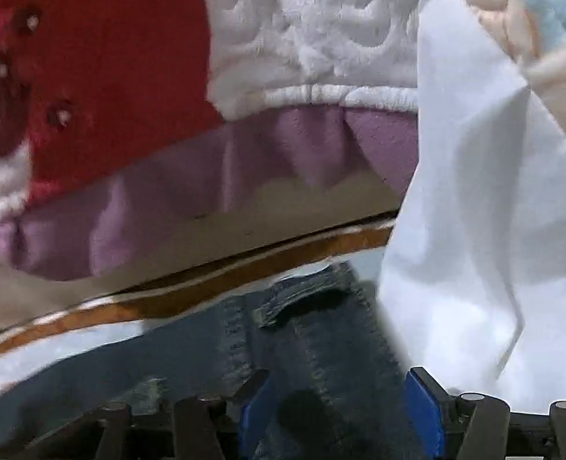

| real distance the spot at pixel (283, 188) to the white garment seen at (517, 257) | 0.120 m |
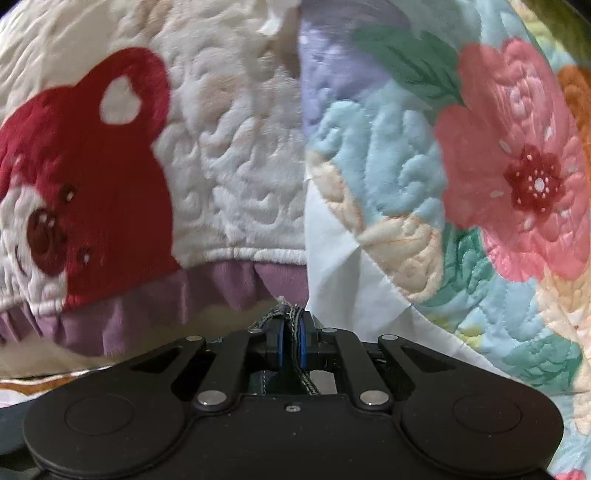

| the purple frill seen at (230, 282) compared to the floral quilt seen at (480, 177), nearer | the floral quilt |
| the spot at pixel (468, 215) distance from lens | 0.132 m |
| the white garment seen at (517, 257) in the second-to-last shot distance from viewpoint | 0.156 m |
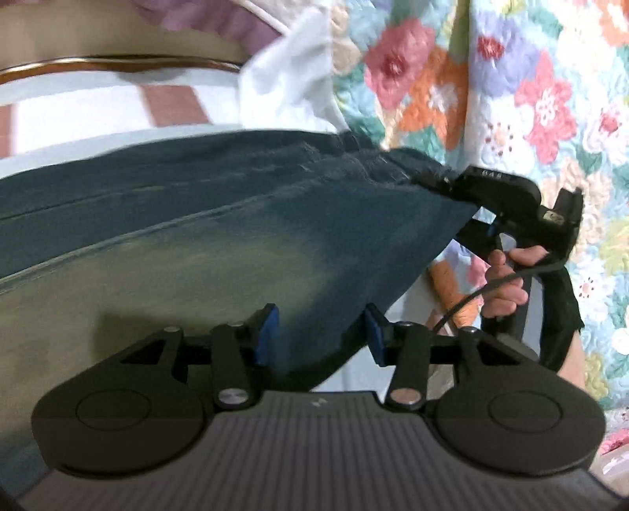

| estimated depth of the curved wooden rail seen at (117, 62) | 0.202 m |
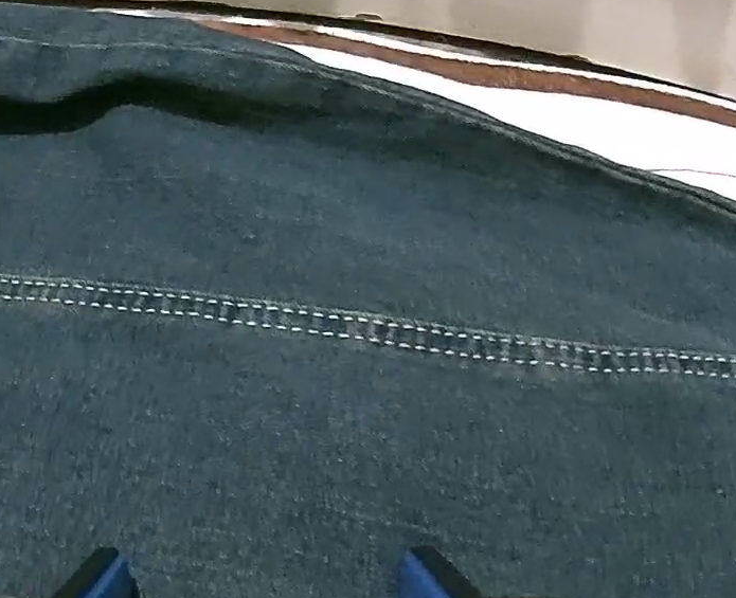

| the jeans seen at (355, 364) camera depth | 0.191 m |
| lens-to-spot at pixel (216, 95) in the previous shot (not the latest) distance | 0.291 m |
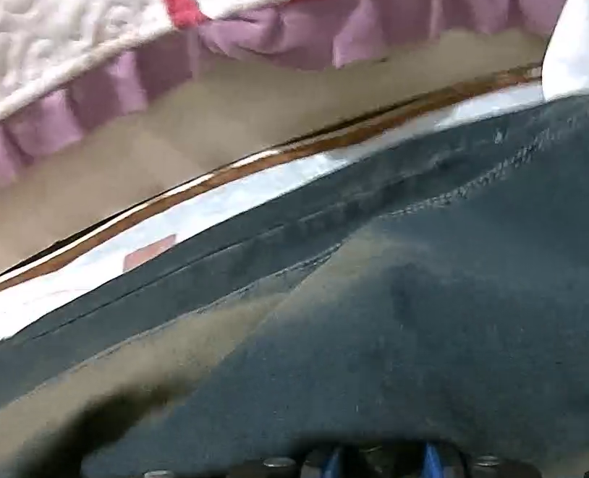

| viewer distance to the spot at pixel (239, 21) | 0.287 m |
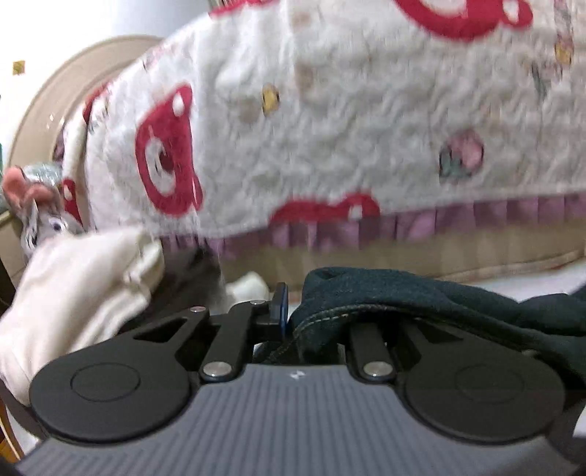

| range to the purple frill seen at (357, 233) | 0.393 m |
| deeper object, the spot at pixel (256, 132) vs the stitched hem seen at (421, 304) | the spot at pixel (256, 132) |
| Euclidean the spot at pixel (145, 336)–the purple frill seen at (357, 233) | 0.350 m |
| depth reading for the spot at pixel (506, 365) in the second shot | 0.121 m |
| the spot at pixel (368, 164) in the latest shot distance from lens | 0.360 m |
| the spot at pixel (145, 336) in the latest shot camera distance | 0.073 m |
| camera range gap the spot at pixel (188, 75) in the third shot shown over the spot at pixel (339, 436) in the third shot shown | 0.226 m |
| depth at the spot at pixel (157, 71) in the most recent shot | 0.413 m |
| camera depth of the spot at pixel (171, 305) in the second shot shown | 0.227 m |
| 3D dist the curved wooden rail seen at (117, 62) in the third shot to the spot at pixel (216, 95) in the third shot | 0.128 m |
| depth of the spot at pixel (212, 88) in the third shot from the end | 0.231 m |
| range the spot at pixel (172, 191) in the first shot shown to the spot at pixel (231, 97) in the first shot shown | 0.053 m |
